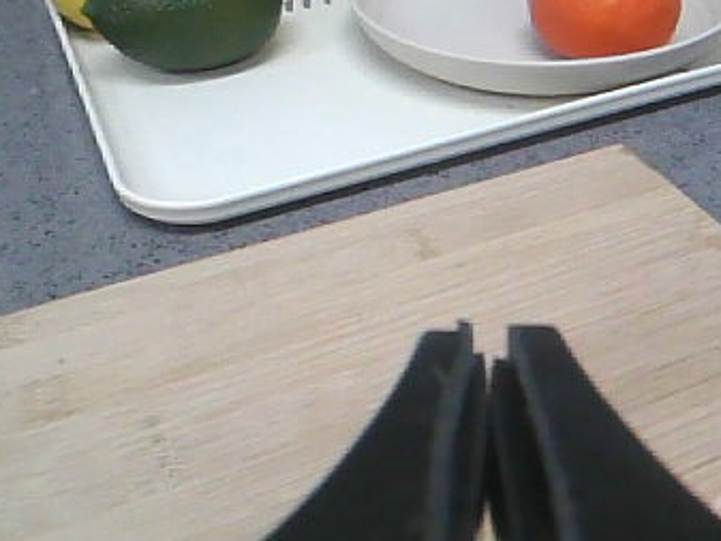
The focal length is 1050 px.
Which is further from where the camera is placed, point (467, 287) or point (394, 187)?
point (394, 187)

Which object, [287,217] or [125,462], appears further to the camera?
[287,217]

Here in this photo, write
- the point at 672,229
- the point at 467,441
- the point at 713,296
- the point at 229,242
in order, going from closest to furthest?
1. the point at 467,441
2. the point at 713,296
3. the point at 672,229
4. the point at 229,242

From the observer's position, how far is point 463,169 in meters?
0.420

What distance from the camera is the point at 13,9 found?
58.5 centimetres

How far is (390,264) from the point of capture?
0.351 meters

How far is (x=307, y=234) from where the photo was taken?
0.368 meters

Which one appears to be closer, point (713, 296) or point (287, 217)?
point (713, 296)

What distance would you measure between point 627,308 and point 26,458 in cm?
17.5

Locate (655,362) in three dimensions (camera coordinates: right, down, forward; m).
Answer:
(0.086, 0.027, 0.303)

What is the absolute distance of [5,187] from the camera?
43.7 cm

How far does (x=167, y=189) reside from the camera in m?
0.421

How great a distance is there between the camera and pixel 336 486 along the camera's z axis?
0.284 ft

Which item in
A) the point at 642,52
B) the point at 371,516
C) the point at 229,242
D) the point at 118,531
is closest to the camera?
the point at 371,516

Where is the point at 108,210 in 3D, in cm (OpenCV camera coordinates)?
(-9.6, -2.4, 41.7)

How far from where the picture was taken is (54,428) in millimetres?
304

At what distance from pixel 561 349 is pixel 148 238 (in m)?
0.305

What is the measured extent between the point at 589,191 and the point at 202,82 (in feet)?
0.671

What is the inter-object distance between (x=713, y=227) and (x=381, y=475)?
0.290 m

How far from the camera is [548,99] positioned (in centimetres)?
45.9

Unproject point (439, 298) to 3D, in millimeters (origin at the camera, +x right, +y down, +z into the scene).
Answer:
(25, 9, 335)

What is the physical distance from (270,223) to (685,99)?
197 mm

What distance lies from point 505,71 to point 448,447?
0.363 meters
